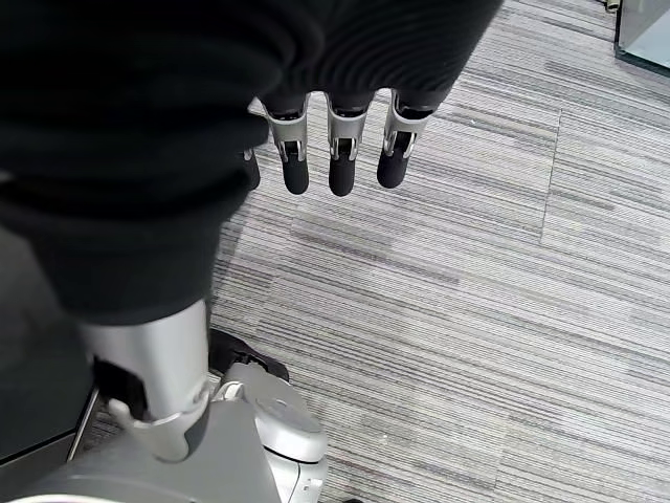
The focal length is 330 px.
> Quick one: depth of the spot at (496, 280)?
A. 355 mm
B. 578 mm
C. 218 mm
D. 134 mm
B.
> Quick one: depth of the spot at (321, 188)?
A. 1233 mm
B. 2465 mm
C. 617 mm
C.
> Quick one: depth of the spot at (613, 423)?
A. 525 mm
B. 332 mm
A.
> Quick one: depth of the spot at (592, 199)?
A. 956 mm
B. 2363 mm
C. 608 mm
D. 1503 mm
C.
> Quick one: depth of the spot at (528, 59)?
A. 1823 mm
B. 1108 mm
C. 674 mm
C.
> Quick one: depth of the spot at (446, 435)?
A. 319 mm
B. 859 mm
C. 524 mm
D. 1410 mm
C.
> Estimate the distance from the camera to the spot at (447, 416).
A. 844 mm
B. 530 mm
B.
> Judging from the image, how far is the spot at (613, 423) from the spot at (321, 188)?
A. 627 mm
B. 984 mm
A.
